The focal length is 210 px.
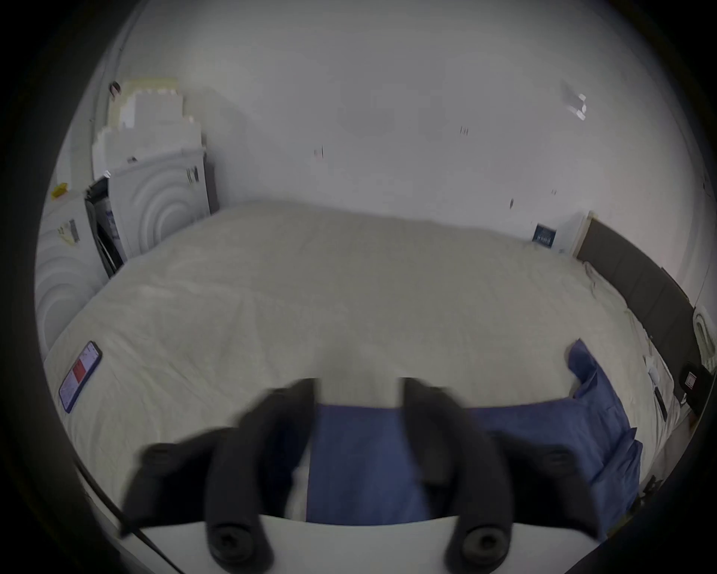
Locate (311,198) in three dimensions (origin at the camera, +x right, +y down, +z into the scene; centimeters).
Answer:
(-23.6, -43.7, 96.9)

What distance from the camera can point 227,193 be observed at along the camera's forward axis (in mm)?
973

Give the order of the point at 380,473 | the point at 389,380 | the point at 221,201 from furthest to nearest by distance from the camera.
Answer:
1. the point at 221,201
2. the point at 389,380
3. the point at 380,473

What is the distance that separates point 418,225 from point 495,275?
15.49 inches

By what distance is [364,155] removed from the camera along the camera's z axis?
82.9 cm

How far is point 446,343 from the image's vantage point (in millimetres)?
321

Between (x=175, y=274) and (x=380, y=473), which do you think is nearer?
(x=380, y=473)

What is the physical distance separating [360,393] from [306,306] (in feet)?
0.59

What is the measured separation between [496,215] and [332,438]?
1.14 m

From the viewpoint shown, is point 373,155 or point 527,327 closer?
point 527,327

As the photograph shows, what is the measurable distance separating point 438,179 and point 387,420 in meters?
0.97

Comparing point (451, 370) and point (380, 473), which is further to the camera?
point (451, 370)

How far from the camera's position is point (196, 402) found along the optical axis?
19.4 centimetres

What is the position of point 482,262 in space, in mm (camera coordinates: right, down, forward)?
(388, -80, 590)

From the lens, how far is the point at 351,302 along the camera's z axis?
38.3 cm

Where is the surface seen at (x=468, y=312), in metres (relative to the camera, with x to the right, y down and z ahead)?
(0.221, 0.050, 0.388)

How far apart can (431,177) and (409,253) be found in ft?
1.73

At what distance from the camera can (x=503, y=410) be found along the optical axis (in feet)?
0.72

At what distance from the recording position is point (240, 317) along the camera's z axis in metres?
0.32

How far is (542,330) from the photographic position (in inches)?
13.96

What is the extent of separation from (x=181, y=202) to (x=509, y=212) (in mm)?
1594

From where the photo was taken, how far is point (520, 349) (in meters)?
0.31

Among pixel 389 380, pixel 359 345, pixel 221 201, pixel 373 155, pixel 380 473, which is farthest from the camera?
pixel 221 201
